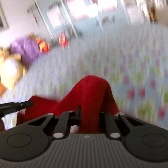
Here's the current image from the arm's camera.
**Question:** Which is nearer to us in this shot, the floral bedspread near x=145, y=77 or the teddy bear near x=8, y=67?
**Answer:** the floral bedspread

**Question:** Estimate the distance from the camera to the point at x=145, y=54. Answer in cm.
**Answer:** about 45 cm

**Question:** Report the point-to-point distance between the point at x=12, y=59 and the teddy bear near x=8, y=67. Answer in cm.
**Answer:** about 15 cm

**Question:** Estimate how far from the lens the point at x=121, y=9 is. Answer in cm.
**Answer:** about 157 cm

**Question:** camera to the point at x=143, y=38 distance pls
Answer in cm.
**Answer:** about 62 cm

